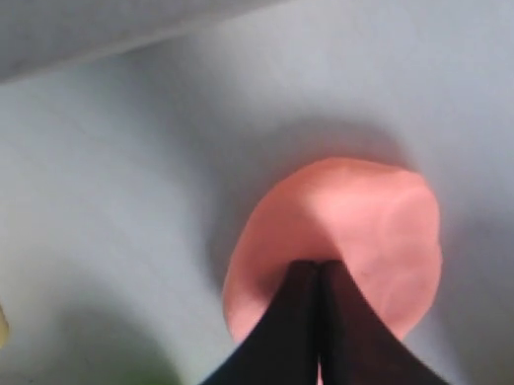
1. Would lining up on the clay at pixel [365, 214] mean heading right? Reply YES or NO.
YES
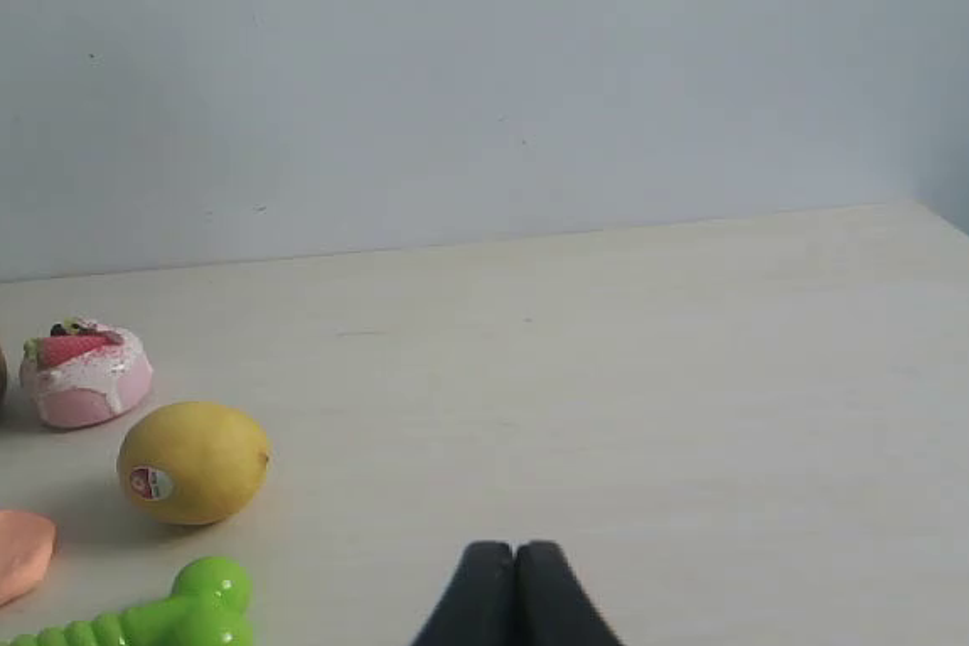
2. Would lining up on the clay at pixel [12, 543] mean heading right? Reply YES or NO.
NO
